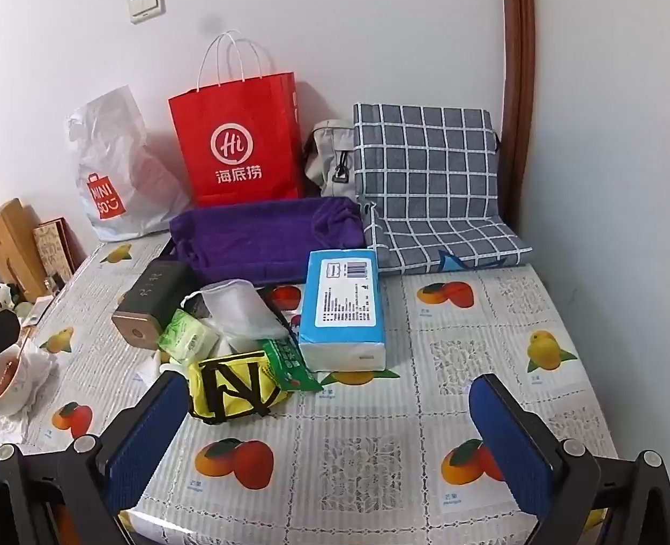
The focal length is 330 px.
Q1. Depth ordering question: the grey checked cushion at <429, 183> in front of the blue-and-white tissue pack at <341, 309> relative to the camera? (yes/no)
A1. no

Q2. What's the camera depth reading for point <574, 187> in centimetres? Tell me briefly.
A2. Around 49.1 centimeters.

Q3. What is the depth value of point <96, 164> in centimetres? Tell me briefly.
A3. The camera is 49.5 centimeters from point <96, 164>.

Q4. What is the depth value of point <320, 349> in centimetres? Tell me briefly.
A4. Point <320, 349> sits about 33.9 centimeters away.

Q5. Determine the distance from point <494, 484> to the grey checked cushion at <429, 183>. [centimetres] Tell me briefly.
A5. It's about 48.0 centimeters.

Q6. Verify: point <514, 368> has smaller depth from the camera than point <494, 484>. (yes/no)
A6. no

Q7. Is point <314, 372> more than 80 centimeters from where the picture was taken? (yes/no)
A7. no

